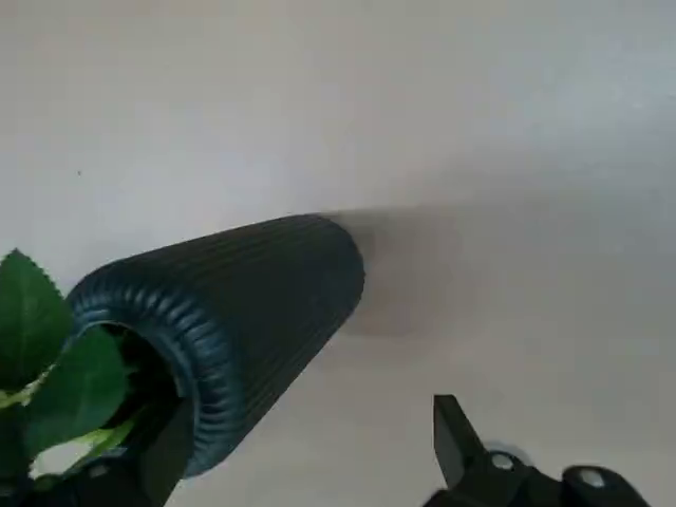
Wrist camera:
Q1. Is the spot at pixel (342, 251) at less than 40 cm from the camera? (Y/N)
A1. Y

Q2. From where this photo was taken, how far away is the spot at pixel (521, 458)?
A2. around 31.1 cm

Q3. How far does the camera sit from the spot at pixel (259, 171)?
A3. around 33.0 cm

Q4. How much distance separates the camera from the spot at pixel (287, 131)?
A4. around 31.7 cm

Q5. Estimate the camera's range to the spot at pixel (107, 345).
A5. around 13.7 cm

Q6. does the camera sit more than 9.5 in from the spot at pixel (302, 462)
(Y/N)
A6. Y

